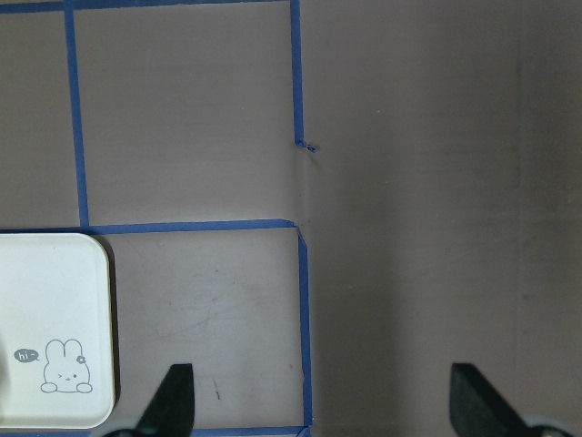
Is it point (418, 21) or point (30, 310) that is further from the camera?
point (30, 310)

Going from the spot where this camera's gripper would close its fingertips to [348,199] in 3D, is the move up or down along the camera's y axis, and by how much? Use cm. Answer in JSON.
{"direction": "up", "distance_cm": 8.0}

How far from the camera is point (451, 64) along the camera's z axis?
448mm

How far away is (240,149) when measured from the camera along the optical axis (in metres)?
0.458

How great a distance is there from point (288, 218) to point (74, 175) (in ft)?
0.788

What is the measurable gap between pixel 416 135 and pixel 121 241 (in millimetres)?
344

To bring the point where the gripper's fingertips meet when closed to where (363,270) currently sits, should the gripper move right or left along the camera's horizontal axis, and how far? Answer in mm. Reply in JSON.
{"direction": "right", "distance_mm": 65}

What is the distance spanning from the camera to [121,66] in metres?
0.451

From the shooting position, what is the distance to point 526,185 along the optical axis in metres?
0.459

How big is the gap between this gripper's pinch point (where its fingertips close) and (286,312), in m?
0.317

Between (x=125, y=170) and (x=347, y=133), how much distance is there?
245mm

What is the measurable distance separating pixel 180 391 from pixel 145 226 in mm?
366

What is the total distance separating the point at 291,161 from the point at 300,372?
23.8cm

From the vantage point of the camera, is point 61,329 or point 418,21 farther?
point 61,329

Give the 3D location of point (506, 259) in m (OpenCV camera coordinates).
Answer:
(0.235, 0.044, 0.466)

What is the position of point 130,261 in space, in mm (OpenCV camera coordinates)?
(-181, 46, 470)

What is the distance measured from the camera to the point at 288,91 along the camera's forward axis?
1.482 feet

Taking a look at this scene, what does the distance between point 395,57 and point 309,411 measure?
40.2 centimetres

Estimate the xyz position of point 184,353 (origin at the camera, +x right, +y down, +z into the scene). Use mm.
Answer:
(-124, 151, 479)

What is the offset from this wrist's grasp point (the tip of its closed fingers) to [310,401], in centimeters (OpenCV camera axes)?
(0.7, 14.9, 32.1)

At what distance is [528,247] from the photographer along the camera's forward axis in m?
0.465

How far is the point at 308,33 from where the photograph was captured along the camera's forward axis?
44.6 centimetres

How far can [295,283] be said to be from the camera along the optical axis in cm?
47.1

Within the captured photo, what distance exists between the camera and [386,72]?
44.9cm

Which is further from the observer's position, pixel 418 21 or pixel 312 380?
pixel 312 380
